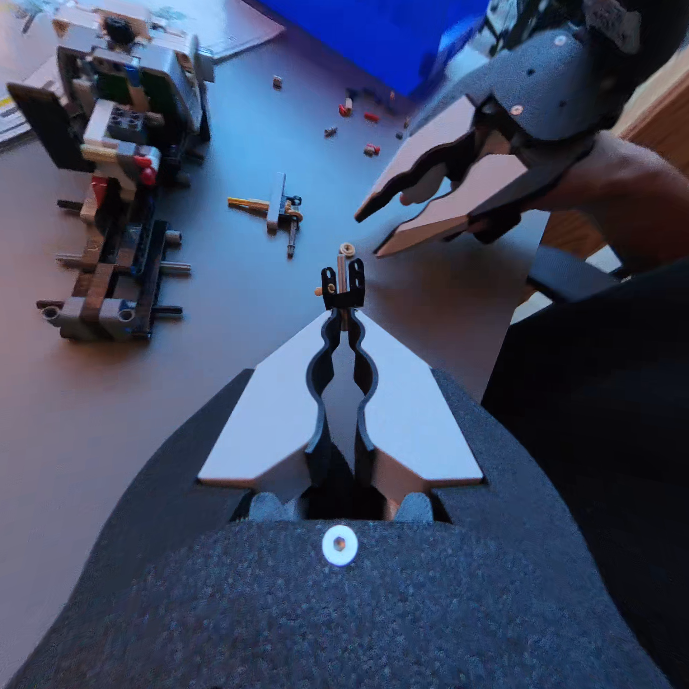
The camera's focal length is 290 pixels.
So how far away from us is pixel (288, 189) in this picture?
About 25 cm.
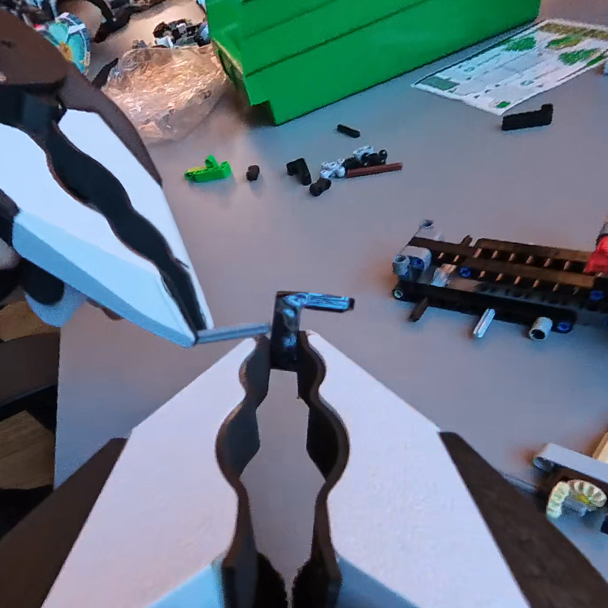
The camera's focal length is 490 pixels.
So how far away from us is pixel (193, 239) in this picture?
About 38 cm.
